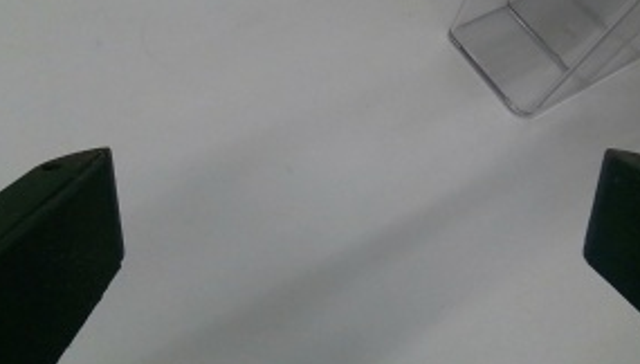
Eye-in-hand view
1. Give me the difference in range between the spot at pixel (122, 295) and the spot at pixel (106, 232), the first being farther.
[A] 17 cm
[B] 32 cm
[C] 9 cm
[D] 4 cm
C
